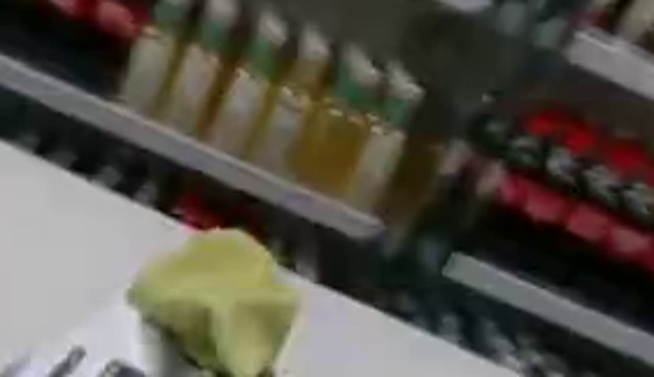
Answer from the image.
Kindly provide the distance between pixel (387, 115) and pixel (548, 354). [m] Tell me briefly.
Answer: They're about 0.573 m apart.
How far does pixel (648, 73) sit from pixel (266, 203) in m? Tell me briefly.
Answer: That's roughly 0.610 m.
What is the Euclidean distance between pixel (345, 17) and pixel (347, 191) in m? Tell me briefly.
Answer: About 0.380 m apart.
